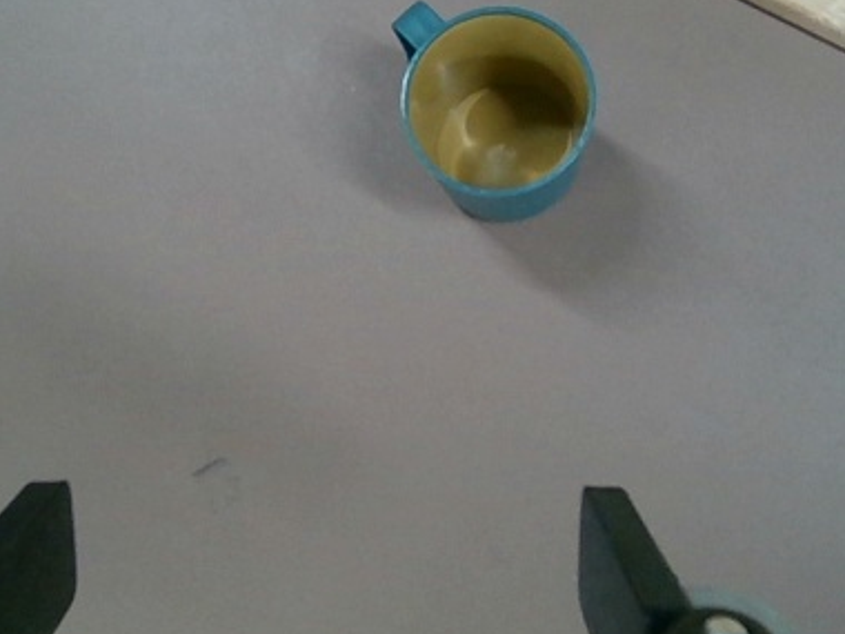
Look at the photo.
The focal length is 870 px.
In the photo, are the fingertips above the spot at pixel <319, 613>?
yes
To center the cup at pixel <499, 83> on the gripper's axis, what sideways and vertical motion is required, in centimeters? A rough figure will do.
7 right, 10 up
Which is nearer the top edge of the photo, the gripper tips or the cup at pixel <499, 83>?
the cup at pixel <499, 83>
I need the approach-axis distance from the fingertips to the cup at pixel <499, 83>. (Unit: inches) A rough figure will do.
12
